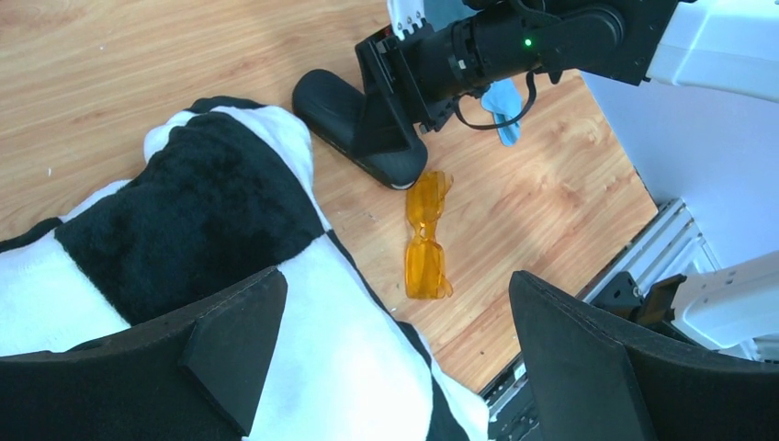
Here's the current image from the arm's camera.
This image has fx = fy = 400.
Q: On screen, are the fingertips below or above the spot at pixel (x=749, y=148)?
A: below
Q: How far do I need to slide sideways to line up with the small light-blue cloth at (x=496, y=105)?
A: 0.129 meters right
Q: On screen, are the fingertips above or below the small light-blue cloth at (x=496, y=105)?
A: below
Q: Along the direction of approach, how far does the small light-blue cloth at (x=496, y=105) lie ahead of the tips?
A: 0.390 meters
